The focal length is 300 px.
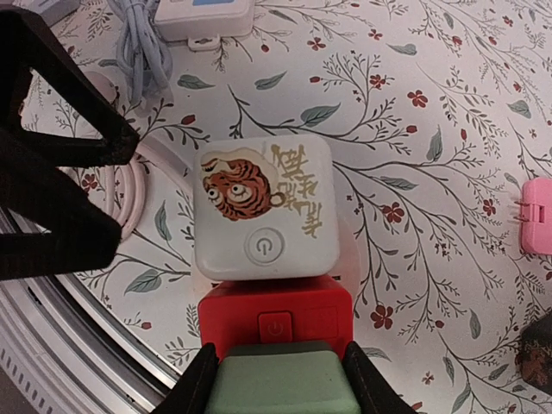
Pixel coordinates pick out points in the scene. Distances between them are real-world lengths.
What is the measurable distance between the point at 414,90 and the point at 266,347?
0.21 metres

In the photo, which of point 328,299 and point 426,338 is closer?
point 328,299

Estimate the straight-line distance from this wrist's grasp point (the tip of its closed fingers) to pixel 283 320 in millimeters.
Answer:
14

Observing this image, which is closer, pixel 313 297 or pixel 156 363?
pixel 313 297

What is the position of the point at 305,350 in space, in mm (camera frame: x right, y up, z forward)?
(9, -48, 90)

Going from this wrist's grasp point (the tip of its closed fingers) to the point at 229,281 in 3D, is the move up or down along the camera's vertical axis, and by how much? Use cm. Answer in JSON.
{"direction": "up", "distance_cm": 2.1}

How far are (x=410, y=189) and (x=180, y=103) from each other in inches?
7.24

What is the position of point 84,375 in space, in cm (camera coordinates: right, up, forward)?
(-16.2, -14.3, 18.2)

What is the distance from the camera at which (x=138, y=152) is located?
20.6 cm

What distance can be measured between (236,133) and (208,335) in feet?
0.48

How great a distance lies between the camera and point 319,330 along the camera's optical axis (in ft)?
0.34

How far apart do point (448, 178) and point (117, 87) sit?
0.28 meters

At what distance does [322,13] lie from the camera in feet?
0.72

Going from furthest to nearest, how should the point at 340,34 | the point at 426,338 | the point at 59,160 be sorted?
the point at 340,34, the point at 426,338, the point at 59,160

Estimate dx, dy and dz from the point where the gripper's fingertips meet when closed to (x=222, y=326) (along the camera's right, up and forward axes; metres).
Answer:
(-0.021, 0.008, 0.008)

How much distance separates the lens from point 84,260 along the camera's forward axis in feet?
0.20

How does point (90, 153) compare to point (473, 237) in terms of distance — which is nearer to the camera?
point (90, 153)

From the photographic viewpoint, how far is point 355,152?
202 mm

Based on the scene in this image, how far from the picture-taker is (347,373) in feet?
0.27

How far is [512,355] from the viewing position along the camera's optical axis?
0.18 m

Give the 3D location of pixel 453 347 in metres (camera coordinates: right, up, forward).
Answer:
(0.136, -0.109, 0.181)

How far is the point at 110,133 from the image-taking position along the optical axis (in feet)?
0.34

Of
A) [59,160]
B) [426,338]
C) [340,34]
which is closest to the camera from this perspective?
[59,160]

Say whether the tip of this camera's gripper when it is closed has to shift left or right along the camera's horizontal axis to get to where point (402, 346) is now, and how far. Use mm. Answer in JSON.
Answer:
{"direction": "right", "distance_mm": 89}

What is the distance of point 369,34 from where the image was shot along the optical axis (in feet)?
0.71

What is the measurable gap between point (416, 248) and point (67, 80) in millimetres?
221

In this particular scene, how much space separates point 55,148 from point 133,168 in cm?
10.8
